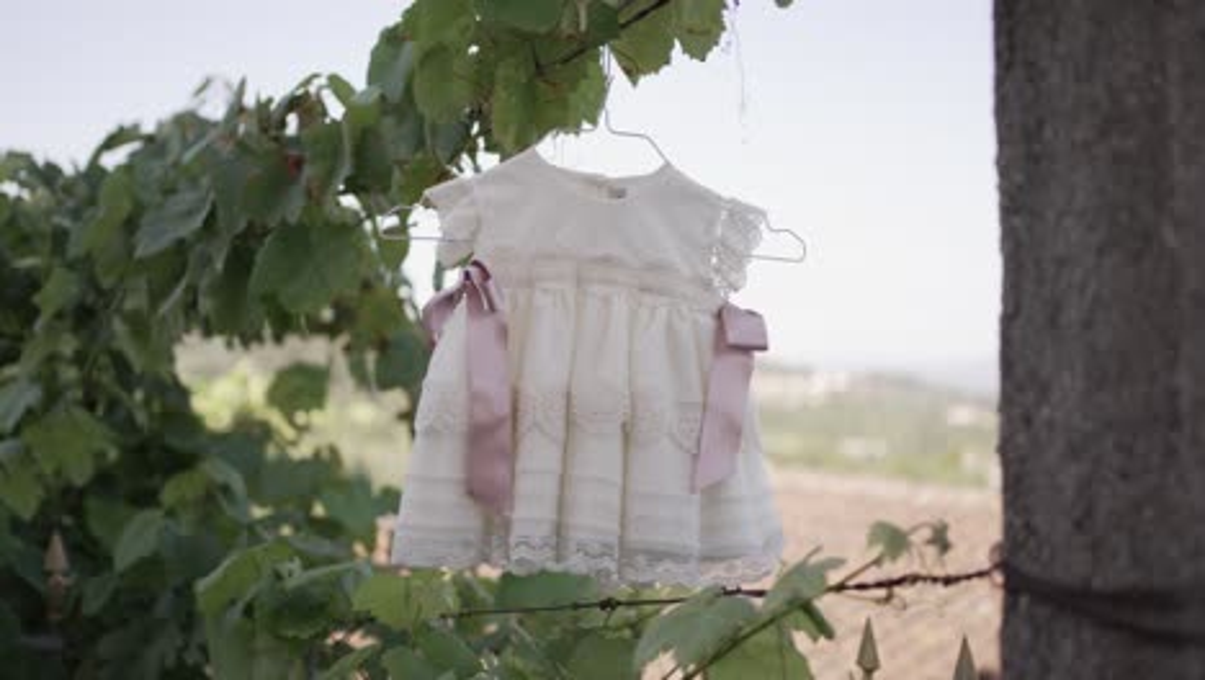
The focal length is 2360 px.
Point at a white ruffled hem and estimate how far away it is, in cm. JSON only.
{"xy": [588, 557], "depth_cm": 226.4}
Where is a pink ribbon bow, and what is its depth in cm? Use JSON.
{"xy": [482, 382], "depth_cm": 224.5}
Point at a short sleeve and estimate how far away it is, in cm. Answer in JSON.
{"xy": [735, 243], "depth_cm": 235.7}
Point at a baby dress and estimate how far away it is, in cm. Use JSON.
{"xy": [588, 385], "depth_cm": 226.5}
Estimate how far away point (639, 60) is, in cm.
258.0
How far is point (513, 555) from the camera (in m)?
2.258
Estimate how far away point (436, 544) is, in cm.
226.7
